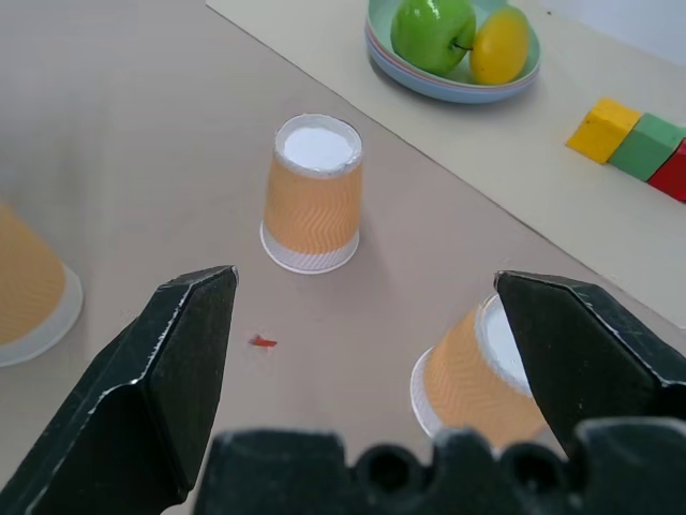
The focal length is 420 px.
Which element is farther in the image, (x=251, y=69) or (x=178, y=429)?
(x=251, y=69)

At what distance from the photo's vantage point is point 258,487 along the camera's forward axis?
43mm

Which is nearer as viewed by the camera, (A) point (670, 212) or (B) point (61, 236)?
(B) point (61, 236)

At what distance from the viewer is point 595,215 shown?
368 millimetres

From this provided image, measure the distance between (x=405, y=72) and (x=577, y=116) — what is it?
0.663ft

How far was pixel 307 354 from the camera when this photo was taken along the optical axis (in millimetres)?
258

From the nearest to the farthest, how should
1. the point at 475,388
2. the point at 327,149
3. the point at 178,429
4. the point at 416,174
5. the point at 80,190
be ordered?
the point at 178,429 → the point at 475,388 → the point at 327,149 → the point at 80,190 → the point at 416,174

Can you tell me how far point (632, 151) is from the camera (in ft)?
1.293

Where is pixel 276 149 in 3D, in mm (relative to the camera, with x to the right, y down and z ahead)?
(-35, -59, 241)

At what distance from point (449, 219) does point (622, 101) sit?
1.039 feet

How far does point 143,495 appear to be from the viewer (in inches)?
2.39

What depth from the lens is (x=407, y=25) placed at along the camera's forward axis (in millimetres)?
397

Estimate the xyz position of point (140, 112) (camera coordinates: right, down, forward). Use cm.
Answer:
(-17.4, -12.4, 37.2)

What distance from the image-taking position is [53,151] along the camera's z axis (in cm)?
33.0

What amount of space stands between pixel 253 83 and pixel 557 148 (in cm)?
31.0

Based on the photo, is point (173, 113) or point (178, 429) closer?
point (178, 429)

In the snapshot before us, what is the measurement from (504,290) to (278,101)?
0.358 metres

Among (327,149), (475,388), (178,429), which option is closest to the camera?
(178,429)

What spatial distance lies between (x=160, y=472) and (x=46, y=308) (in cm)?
21.4

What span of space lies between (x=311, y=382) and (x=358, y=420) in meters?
0.034

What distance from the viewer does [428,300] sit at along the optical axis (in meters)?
0.295

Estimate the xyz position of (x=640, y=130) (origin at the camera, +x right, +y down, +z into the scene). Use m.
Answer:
(0.277, -0.112, 0.384)

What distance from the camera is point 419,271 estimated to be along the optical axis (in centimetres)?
30.9
